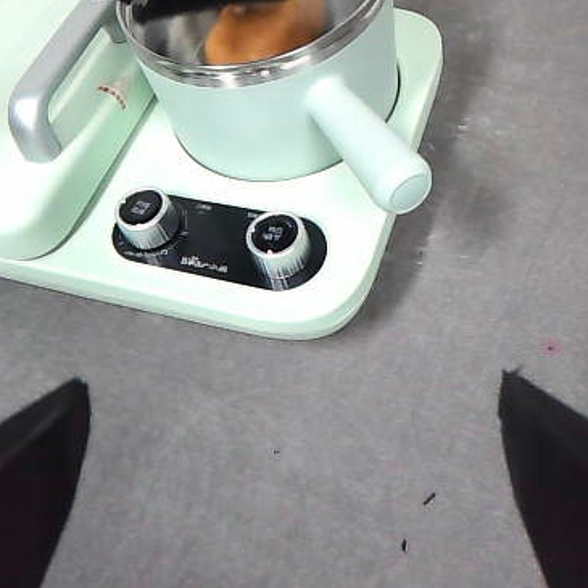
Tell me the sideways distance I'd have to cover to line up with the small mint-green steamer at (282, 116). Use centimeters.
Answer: 0.6 centimetres left
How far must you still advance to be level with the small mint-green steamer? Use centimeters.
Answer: 28.4 centimetres
